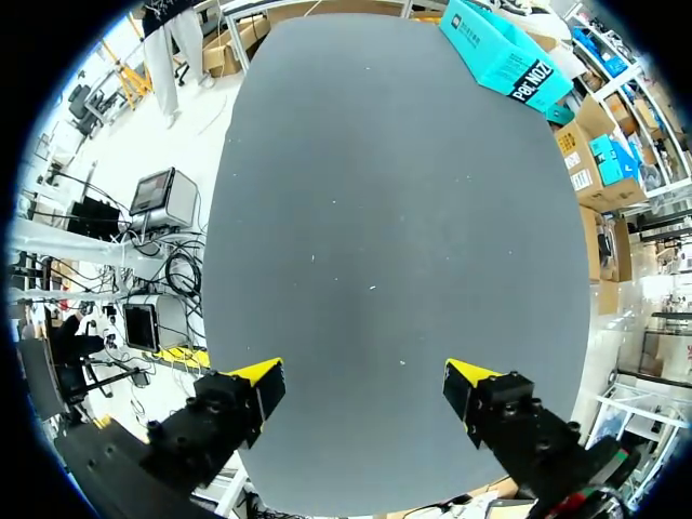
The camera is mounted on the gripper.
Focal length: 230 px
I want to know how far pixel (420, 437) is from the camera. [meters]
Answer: 0.251m
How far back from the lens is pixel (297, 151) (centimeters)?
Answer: 26.2cm
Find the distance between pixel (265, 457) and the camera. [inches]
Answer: 9.0in
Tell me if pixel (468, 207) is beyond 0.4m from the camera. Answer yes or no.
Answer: no
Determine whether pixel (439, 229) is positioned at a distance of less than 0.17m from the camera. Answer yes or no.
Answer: no
